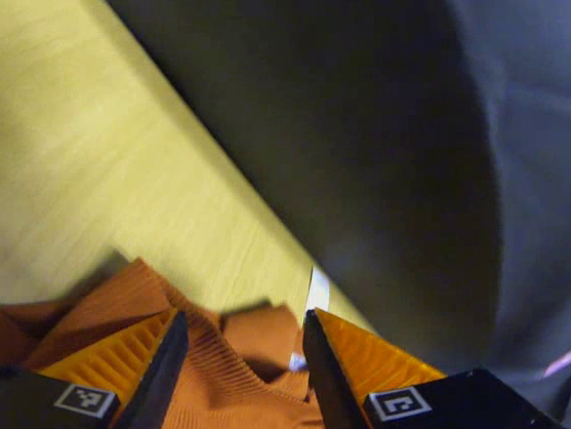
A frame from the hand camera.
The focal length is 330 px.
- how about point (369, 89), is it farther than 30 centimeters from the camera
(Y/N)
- N
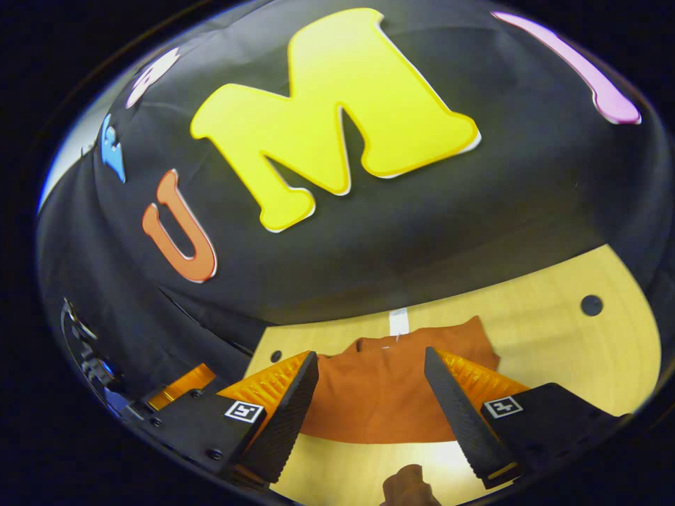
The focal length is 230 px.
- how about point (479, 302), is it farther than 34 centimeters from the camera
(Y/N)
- Y
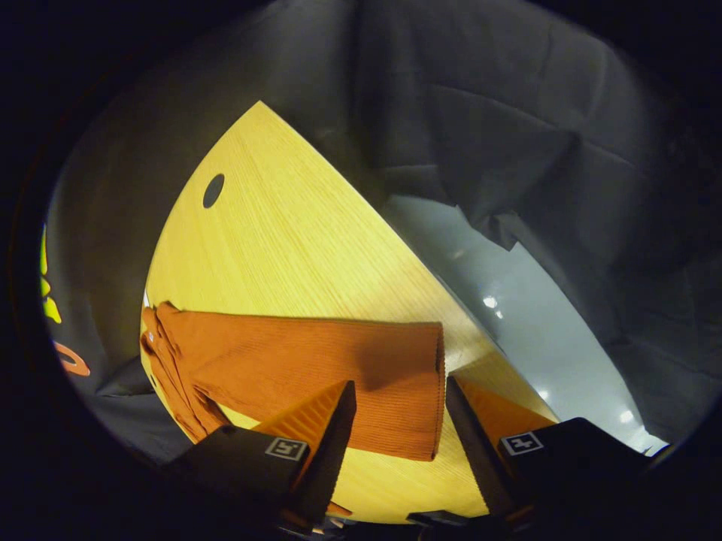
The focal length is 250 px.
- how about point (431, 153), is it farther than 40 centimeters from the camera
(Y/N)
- Y
